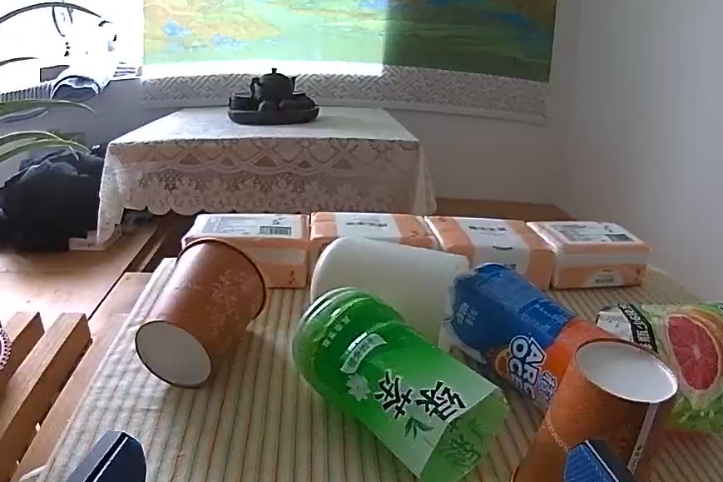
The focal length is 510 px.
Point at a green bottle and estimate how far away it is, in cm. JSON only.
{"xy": [425, 404], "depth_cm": 23.3}
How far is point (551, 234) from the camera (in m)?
0.495
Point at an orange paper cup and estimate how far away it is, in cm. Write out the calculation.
Pixel: (212, 295)
Edges: (161, 292), (240, 337)
Size in pixels = √((240 - 161)² + (337 - 292)²) = 91 px
True size ≈ 5.9 cm
Distance from the camera = focal length · true size / size in pixels = 510 · 5.9 / 91 = 33.1 cm
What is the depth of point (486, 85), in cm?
172.9
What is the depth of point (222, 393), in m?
0.315
